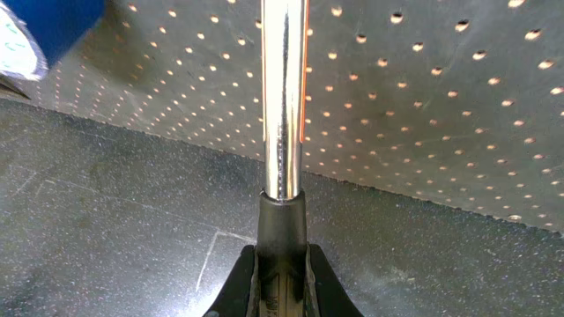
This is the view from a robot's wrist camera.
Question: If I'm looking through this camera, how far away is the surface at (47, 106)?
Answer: 365mm

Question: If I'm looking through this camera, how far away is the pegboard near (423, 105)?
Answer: 166mm

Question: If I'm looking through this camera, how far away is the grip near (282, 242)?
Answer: 83mm

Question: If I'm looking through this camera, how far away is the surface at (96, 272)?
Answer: 291mm

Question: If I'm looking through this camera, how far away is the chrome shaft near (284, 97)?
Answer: 70mm

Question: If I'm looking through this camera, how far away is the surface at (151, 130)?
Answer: 327mm

